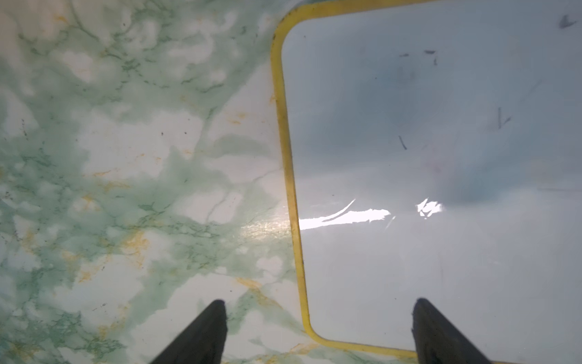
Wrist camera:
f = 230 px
distance between the point at (317, 266) and the point at (133, 354) (millimetres): 261
distance from camera to the point at (169, 298) (millimetres): 250
dist the point at (420, 307) to the point at (247, 315) (millimetres): 193
dist the point at (262, 284) to the point at (169, 298) (millimetres): 109
d_depth(the point at (247, 315), the point at (317, 266)) (millimetres): 34
the point at (420, 307)/the point at (262, 284) farther from lens: point at (262, 284)
the point at (133, 354) range from camera (millimetres): 290
